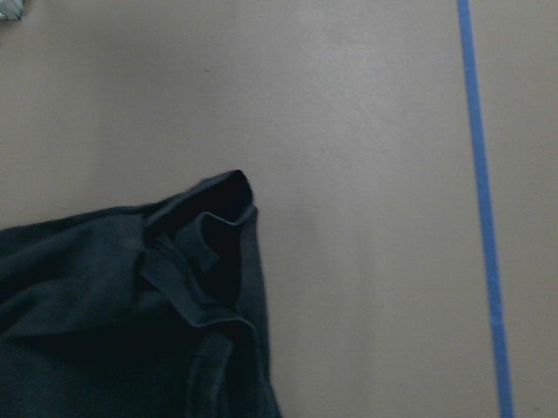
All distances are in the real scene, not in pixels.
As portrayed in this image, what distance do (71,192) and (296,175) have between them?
6.77 inches

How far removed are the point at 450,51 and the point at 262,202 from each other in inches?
7.89

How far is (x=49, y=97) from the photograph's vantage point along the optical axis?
32.5 centimetres

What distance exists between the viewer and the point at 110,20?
34.1 cm

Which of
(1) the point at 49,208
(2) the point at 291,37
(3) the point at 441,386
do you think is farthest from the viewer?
(2) the point at 291,37

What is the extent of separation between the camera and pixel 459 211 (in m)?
0.305

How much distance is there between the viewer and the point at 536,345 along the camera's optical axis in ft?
0.929

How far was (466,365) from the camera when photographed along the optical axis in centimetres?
28.1

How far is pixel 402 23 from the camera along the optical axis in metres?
0.340

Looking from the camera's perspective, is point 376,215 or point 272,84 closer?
point 376,215

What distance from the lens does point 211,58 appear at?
13.11 inches

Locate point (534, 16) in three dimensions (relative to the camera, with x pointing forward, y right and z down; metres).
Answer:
(0.340, 0.216, -0.163)

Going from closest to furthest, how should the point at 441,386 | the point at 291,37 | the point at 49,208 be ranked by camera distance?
the point at 441,386, the point at 49,208, the point at 291,37

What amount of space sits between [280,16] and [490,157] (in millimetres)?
206

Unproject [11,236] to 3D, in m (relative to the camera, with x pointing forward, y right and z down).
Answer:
(0.290, -0.194, 0.021)

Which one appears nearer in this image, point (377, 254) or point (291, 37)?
point (377, 254)

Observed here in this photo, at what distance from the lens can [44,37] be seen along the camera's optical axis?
0.337 m

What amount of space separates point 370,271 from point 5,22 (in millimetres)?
366

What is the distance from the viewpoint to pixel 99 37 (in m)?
0.337

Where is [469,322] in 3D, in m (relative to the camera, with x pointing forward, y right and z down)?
(0.287, 0.135, 0.082)

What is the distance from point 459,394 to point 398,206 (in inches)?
5.40

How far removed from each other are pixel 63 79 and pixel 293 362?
28.7cm

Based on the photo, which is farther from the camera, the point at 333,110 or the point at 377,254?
the point at 333,110
